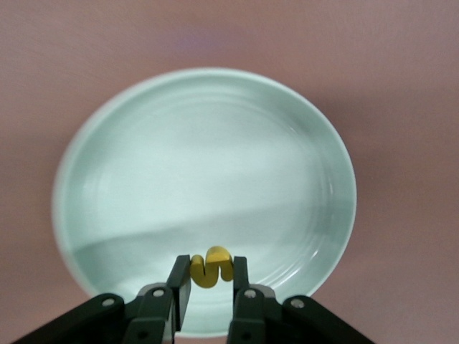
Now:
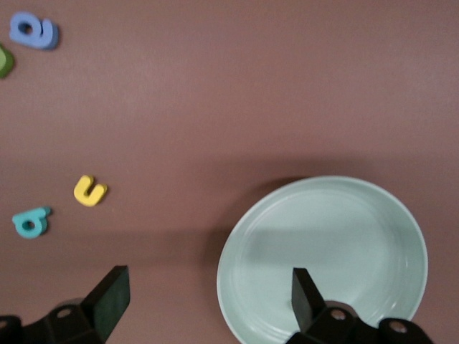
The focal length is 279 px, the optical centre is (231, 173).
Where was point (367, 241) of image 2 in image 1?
[279, 167]
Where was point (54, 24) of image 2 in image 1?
out of view
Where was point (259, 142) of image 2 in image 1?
[93, 34]
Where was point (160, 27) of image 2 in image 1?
out of view
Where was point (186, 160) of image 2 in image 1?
out of view
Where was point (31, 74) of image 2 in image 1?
out of view
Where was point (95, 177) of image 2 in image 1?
out of view
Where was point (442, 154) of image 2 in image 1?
[373, 31]
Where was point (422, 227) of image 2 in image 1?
[353, 141]
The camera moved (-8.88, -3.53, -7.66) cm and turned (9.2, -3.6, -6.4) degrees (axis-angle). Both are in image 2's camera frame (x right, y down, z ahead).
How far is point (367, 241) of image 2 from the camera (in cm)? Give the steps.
Same point in image 1: (279, 167)
Lens distortion: small
With the camera's turn undone = (279, 167) rotated by (-9.2, 3.6, 6.4) degrees = (296, 219)
Disparity in x = 296 - 367 = -71 px
Pixels from centre = 296 - 231 = 65 px
Depth = (focal length * move right - pixels from centre * move ahead) / disparity = (279 * (-8.88) - 65 * (-7.66)) / (-71) = (-2477.52 - (-497.9)) / (-71) = -1979.62 / (-71) = 27.9 cm
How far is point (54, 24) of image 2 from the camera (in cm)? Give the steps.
Same point in image 1: out of view, so can't triangulate
Depth: about 23.4 cm
